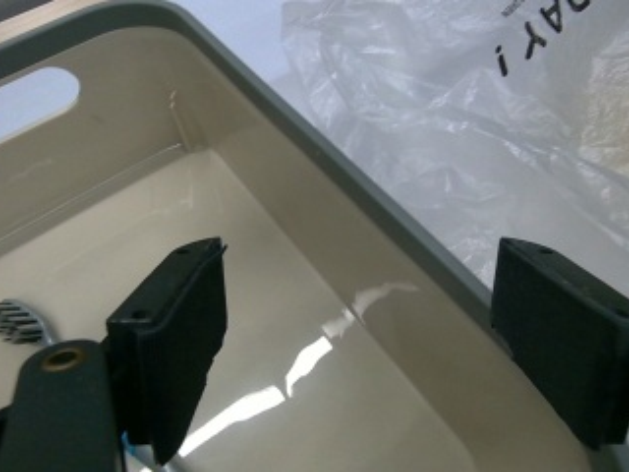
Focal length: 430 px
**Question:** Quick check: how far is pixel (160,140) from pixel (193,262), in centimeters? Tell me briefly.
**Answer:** Around 18.4cm, point to point.

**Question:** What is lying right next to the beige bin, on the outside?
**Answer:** A clear plastic bag

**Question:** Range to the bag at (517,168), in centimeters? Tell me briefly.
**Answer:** That's 23.9cm.

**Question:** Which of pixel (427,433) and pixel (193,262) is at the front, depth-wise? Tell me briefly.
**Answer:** The closer one is pixel (193,262).

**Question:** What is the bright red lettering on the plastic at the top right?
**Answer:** The lettering is black, not red.

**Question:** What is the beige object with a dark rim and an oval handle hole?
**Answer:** It is a plastic storage bin.

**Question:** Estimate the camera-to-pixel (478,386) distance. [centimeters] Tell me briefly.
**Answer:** 13.5cm.

